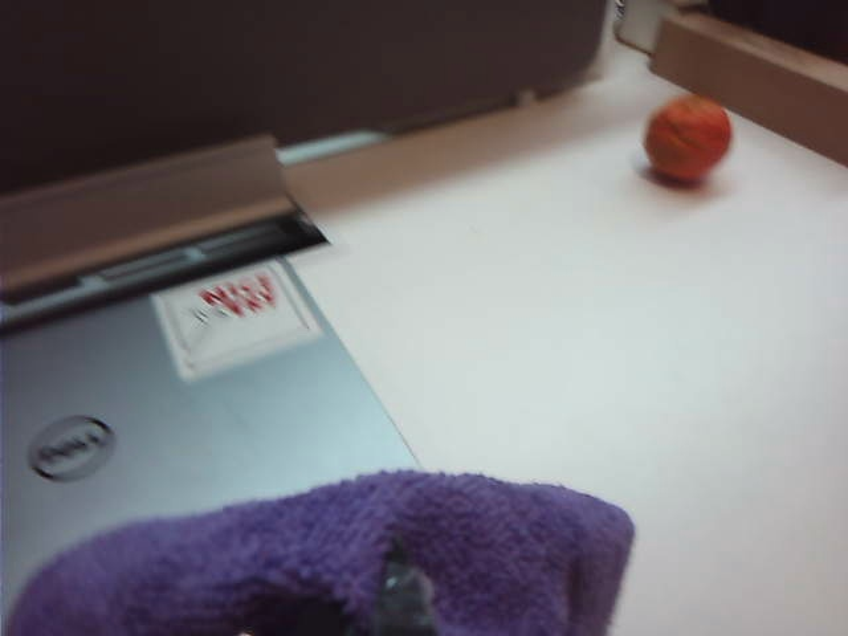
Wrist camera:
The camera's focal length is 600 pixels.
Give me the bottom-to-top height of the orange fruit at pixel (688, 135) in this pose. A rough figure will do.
Roughly 72 millimeters.
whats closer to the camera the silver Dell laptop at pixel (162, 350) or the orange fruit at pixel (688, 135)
The silver Dell laptop.
